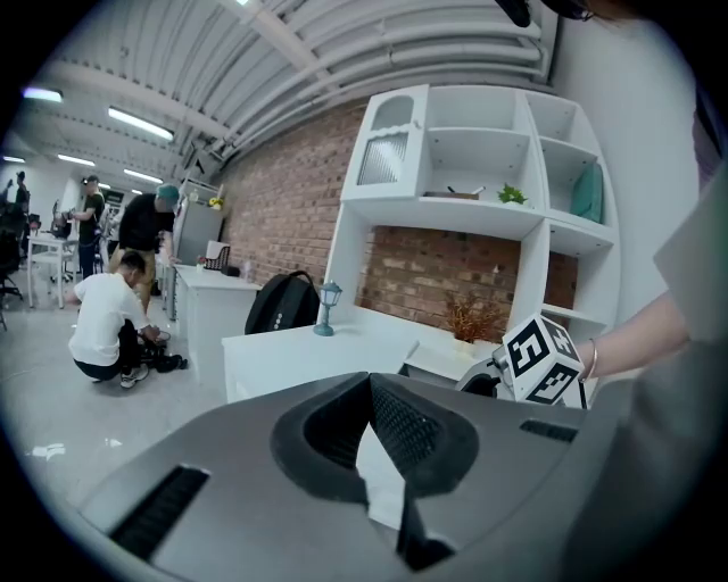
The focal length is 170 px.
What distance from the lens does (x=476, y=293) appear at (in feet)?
2.22

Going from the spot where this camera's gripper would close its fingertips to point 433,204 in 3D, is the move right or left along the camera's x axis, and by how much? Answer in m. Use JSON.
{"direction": "right", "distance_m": 0.209}

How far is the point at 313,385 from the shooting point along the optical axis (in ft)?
0.27

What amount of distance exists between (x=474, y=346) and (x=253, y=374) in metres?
0.64

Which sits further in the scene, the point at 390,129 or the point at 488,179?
the point at 488,179

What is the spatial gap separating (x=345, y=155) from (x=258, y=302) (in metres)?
1.12

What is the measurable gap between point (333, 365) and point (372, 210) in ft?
1.93

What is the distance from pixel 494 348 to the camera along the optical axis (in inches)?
21.32

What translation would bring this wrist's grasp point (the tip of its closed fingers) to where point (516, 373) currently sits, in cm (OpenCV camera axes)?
(16.9, 4.7, 4.1)

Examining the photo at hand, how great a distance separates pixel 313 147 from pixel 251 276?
1279mm

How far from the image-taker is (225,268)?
146.5 cm

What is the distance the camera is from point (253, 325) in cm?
72.2

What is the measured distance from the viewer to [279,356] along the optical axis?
366mm

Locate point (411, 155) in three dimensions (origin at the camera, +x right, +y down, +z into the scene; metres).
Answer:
(0.156, -0.462, 0.498)

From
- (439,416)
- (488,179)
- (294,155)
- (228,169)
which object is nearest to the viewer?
(439,416)

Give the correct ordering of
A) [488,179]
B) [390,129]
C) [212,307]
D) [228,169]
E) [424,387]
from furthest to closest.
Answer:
[228,169], [212,307], [488,179], [390,129], [424,387]

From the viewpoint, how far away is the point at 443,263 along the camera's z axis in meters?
0.74

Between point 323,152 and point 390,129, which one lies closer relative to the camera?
point 390,129

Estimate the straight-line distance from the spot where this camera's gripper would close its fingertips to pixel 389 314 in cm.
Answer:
74.7

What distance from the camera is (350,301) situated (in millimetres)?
831

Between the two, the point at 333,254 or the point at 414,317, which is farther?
the point at 414,317

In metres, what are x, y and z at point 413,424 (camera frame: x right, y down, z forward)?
(0.020, 0.058, 0.061)

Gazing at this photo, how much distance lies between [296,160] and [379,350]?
65.54 inches

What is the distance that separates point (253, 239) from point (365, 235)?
1.29m

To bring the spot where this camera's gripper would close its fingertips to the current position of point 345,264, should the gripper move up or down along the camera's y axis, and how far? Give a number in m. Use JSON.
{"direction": "up", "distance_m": 0.156}

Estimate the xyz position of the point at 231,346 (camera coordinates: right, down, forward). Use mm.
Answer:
(-322, 139, 338)

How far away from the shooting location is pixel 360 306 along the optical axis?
0.92 m
